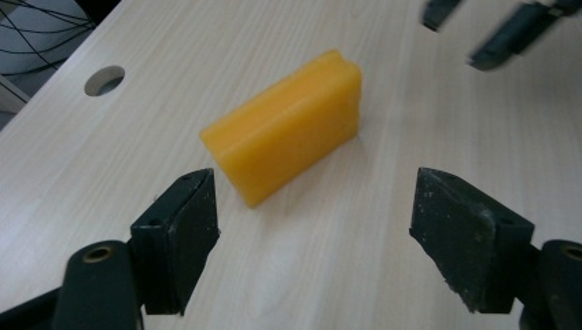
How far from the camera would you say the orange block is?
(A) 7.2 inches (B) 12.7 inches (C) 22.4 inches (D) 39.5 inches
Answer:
(A)
